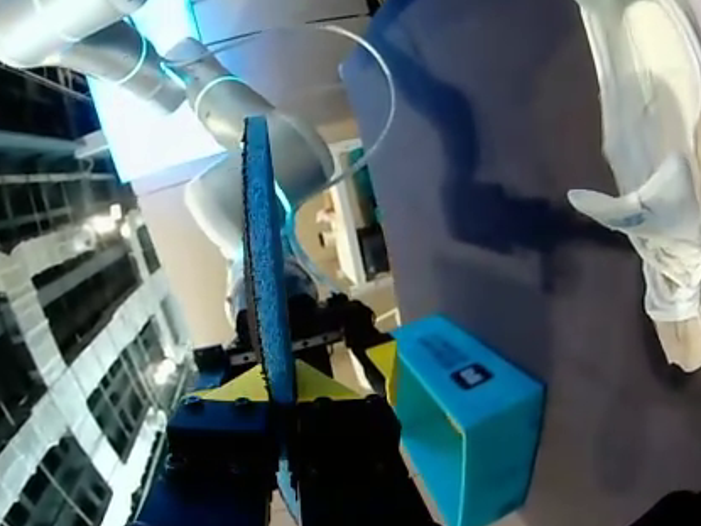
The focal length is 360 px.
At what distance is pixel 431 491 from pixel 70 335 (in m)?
5.32

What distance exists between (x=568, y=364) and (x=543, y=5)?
16.05 inches

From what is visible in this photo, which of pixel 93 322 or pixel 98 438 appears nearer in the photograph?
pixel 98 438

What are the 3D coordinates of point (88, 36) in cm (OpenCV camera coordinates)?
(-28.7, -25.5, 26.0)

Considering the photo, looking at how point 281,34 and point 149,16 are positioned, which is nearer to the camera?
point 149,16

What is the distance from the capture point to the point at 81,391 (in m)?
3.79

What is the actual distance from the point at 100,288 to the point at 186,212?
410.4cm

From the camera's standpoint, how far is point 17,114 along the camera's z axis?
3130mm

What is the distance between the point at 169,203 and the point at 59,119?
451.2 cm

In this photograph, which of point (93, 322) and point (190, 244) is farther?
point (93, 322)

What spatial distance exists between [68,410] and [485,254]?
527.3cm

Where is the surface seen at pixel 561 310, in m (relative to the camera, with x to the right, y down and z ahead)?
(0.266, 0.064, 0.389)

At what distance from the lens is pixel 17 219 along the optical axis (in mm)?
3211

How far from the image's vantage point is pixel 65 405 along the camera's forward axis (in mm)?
3370

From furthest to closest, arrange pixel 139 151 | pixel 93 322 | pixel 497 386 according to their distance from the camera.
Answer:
pixel 93 322 → pixel 139 151 → pixel 497 386

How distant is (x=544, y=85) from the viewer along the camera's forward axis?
0.30 meters

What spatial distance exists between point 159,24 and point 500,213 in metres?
1.78

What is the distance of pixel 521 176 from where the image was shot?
40.4cm

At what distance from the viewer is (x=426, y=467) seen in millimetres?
688

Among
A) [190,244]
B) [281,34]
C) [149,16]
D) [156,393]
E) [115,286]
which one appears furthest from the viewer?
[156,393]

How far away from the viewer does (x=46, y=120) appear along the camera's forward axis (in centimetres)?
377.8

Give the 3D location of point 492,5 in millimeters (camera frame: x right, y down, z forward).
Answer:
(183, -287, 315)

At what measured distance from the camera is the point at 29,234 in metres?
3.44
